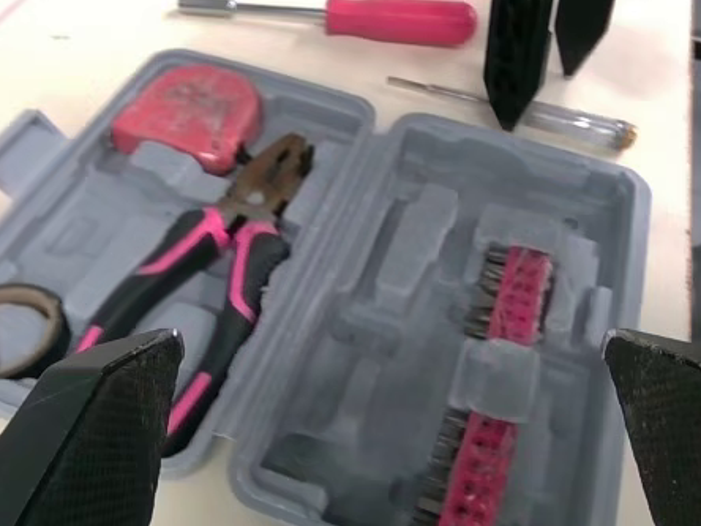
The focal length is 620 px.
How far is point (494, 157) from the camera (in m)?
0.283
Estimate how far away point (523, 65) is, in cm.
28.9
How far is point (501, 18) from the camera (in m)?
0.288
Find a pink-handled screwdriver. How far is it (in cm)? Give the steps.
Position in the image: (389, 19)
Edges: (178, 8), (476, 25)
Span in pixels = √((476 - 178)² + (25 - 8)²) = 298 px
Physical span ≈ 17.5 cm
Distance = focal length × physical span / span in pixels = 620 × 17.5 / 298 = 36.4 cm
